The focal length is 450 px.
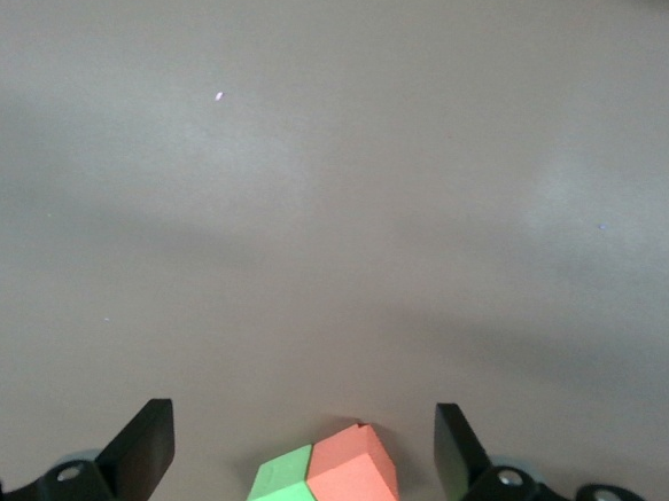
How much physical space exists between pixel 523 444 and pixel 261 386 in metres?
0.261

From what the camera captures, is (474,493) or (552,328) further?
(552,328)

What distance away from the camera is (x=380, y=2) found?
0.383 metres

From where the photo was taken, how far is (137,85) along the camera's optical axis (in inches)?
16.14

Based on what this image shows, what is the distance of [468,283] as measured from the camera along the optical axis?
40.8cm

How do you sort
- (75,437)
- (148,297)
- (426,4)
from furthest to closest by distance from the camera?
(75,437) → (148,297) → (426,4)

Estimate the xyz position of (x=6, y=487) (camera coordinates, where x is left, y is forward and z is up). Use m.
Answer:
(0.363, 0.483, -0.263)

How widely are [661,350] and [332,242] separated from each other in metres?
0.315

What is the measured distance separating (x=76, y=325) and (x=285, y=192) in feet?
0.842

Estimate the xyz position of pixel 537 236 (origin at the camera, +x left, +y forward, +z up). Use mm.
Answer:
(-181, 396, 12)

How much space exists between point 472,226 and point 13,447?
535mm

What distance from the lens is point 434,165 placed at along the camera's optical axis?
0.396 metres

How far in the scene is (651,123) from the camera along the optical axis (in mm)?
376

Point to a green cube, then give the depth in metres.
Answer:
(288,495), 0.387 metres

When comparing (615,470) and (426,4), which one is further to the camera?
(615,470)

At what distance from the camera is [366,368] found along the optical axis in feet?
1.402

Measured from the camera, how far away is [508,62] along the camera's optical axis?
0.380 m

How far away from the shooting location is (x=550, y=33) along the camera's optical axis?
37.4 cm
